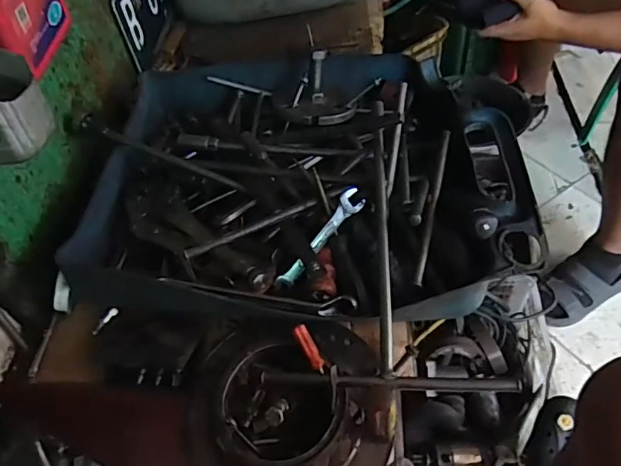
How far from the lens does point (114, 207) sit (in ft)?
1.849

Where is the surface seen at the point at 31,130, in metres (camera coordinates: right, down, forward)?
(-0.201, -0.074, 0.359)

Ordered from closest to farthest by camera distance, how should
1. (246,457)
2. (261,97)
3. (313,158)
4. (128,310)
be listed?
1. (246,457)
2. (128,310)
3. (313,158)
4. (261,97)

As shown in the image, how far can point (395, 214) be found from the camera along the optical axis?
0.494m

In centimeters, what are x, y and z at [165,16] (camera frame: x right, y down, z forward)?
(-25.1, -37.7, 86.7)

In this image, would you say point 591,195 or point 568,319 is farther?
point 591,195

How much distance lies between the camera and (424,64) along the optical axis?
0.622 meters

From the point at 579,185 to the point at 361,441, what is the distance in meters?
1.259

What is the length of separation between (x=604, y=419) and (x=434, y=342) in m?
0.568

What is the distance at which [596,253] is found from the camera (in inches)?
44.06

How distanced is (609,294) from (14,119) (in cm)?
119.4

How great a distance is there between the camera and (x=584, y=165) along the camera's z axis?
1.472m

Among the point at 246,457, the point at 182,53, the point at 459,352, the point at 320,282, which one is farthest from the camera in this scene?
the point at 459,352

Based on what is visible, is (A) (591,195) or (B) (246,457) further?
(A) (591,195)

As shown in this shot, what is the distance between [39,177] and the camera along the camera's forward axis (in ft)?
1.710

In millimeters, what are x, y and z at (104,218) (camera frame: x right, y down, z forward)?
(-224, -16, 543)

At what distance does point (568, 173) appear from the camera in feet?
4.796

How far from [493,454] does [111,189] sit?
74.4 cm

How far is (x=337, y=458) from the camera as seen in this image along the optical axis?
1.339 feet

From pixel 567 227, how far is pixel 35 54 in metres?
1.298

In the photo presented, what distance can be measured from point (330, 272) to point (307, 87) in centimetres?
26.2

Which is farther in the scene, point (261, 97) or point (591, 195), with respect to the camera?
point (591, 195)

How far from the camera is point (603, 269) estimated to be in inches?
44.15
